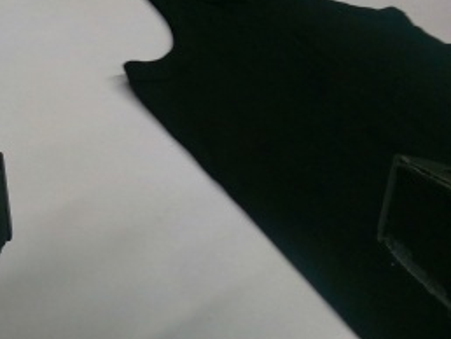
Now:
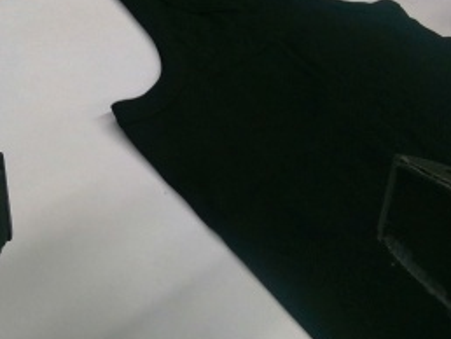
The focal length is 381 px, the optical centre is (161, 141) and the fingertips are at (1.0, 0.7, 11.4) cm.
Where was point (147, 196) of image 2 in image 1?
[154, 150]
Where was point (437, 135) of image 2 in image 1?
[440, 123]
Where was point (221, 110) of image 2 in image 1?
[229, 82]
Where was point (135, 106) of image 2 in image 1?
[147, 68]
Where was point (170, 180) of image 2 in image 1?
[176, 134]
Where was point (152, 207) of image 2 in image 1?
[158, 156]
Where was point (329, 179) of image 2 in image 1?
[333, 148]
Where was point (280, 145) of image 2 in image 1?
[286, 116]
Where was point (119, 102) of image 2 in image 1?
[132, 62]
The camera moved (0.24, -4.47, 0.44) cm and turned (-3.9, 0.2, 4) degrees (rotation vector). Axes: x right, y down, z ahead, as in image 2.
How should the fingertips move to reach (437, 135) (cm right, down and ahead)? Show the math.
Same point in image 1: (440, 123)
Lens distortion: small
Without the rotation = (440, 123) rotated by (3.9, -0.2, -4) degrees = (437, 77)
Shift in y = 77 - 135 = -58 px
Pixels from centre = 77 - 141 = -64 px
Depth = (focal length * move down - pixels from centre * move ahead) / shift = (381 * (-4.47) - (-64) * 0.44) / (-58) = (-1703.07 - (-28.16)) / (-58) = -1674.91 / (-58) = 28.9 cm
Right of the camera ~ 21.3 cm
Down from the camera ~ -0.5 cm
Offset = (right, down, depth) - fingertips = (21.3, -0.5, 28.9) - (1.0, 0.7, 11.4) = (20.3, -1.2, 17.5) cm
Between the fingers? no
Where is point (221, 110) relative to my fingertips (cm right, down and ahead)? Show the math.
Same point in image 1: (229, 82)
Lens distortion: small
Without the rotation = (229, 82) rotated by (3.9, -0.2, -4) degrees = (223, 51)
Shift in y = 51 - 110 = -59 px
Pixels from centre = 51 - 141 = -90 px
Depth = (focal length * move down - pixels from centre * move ahead) / shift = (381 * (-4.47) - (-90) * 0.44) / (-59) = (-1703.07 - (-39.6)) / (-59) = -1663.47 / (-59) = 28.2 cm
Right of the camera = (x - centre x) * depth / focal length = (221 - 161) * 28.2 / 381 = 4.4 cm
Down from the camera = (y - centre y) * depth / focal length = (110 - 141) * 28.2 / 381 = -2.3 cm
Offset = (right, down, depth) - fingertips = (4.4, -2.3, 28.2) - (1.0, 0.7, 11.4) = (3.4, -3.0, 16.8) cm
Between the fingers? no
